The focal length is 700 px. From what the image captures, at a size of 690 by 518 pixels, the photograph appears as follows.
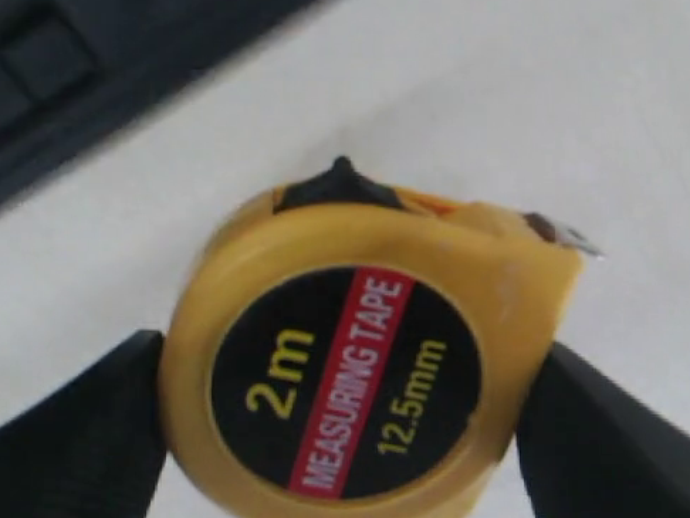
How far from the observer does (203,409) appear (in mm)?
106

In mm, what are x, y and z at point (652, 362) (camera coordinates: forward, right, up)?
(250, 106, -35)

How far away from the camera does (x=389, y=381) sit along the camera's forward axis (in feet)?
0.350

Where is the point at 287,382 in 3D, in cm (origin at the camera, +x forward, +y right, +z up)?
(10.5, -0.9, -1.8)

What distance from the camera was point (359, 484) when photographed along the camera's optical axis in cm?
11.2

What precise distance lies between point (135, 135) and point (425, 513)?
0.122 m

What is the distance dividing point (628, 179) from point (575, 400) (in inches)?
5.50

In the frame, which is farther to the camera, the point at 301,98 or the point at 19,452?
the point at 301,98

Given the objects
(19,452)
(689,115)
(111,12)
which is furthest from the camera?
(689,115)

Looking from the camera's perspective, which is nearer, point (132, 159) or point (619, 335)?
point (132, 159)

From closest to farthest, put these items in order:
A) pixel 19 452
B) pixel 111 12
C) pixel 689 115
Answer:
pixel 19 452 < pixel 111 12 < pixel 689 115

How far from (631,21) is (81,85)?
0.151 metres

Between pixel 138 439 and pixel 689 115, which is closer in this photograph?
pixel 138 439

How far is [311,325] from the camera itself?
102mm

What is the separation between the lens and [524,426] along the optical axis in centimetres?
11.1

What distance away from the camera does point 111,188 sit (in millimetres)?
182

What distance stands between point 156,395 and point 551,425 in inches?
2.30

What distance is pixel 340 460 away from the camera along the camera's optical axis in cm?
11.0

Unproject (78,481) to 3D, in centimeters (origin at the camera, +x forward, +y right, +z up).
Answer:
(8.3, -3.1, -2.6)

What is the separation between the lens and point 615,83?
0.206 m

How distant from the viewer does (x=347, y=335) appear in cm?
10.3

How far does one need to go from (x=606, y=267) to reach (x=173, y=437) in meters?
0.166

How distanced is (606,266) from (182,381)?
0.167 metres
